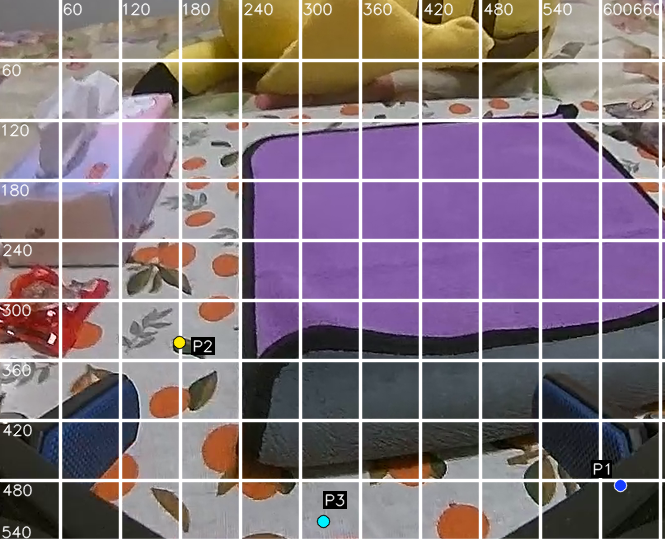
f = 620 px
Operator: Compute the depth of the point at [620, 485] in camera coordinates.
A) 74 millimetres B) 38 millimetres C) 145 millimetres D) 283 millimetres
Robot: A) 74 millimetres
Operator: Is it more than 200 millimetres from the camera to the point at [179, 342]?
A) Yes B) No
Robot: A) Yes
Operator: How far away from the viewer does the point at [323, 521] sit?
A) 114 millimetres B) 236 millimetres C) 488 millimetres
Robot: B) 236 millimetres
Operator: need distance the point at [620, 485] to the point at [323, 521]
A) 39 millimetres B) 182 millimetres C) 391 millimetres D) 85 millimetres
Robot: B) 182 millimetres
